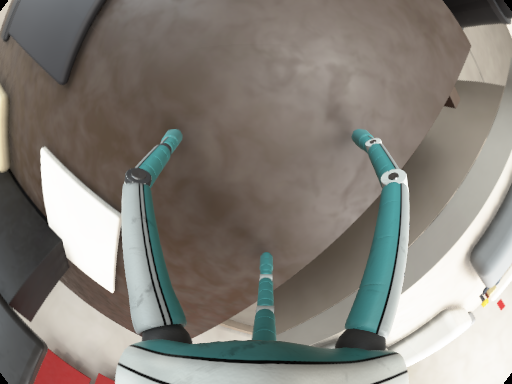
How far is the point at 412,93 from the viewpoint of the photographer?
0.137 m

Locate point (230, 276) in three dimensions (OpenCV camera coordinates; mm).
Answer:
(-39, 129, 266)

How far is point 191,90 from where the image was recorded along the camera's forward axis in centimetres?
15.4

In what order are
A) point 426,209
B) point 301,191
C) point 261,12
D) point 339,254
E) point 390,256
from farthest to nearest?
point 339,254, point 426,209, point 301,191, point 261,12, point 390,256

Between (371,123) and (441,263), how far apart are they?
327 millimetres

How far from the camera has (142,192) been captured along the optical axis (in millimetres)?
73

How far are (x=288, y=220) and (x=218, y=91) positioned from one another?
0.514 ft

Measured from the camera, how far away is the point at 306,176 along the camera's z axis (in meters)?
0.189

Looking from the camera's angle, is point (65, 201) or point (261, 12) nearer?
point (261, 12)

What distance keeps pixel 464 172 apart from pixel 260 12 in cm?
47.6

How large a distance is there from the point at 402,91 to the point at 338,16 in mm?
102

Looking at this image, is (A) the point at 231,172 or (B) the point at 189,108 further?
(A) the point at 231,172

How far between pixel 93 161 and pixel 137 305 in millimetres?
252

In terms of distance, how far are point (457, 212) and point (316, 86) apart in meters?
0.378

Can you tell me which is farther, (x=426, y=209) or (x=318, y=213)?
(x=426, y=209)

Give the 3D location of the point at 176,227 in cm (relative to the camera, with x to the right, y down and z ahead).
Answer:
(-10.3, 4.6, 22.8)

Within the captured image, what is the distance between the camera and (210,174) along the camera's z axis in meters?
0.193

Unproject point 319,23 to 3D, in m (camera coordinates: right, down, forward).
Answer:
(0.059, -0.156, 0.119)

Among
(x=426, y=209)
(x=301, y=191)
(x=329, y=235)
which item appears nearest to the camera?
(x=301, y=191)

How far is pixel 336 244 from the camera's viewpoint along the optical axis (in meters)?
0.522

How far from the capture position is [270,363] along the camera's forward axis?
19mm

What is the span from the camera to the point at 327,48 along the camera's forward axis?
0.130 metres

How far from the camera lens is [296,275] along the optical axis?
1.971ft
